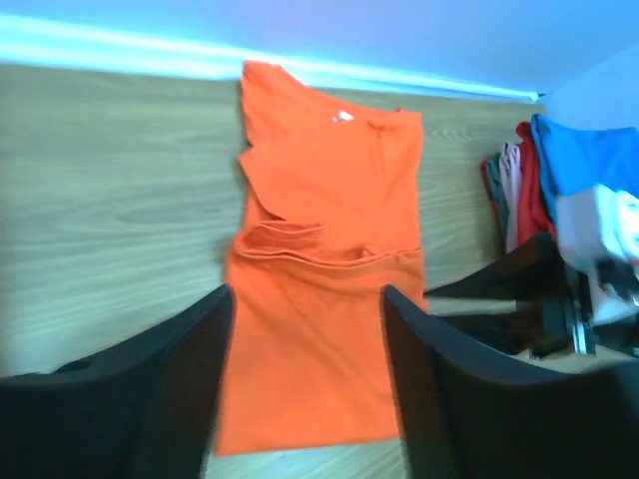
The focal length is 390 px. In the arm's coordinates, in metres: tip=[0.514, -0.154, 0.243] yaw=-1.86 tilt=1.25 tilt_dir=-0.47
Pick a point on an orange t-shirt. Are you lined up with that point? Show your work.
Orange t-shirt: pixel (329, 234)
Spot straight below the gripper: (191, 339)
Error right in the image: about 0.125 m
Error up in the image: about 0.111 m
Image right, in the arm's axes = (cos(yaw), sin(yaw)) = (cos(-1.86), sin(-1.86)) = (-0.285, -0.958)
Image up, in the arm's axes = (-sin(yaw), cos(yaw)) = (0.958, -0.285)
Move = error right * image right + error up * image up = 0.125 * (-0.285, -0.958) + 0.111 * (0.958, -0.285) = (0.071, -0.151) m
New position = tip + move = (0.514, -0.154) + (0.071, -0.151) = (0.585, -0.305) m
Distance to move = sqrt(0.071^2 + (-0.151)^2) = 0.167 m
Lined up (within 0.02 m)? 0.167 >= 0.02, so no
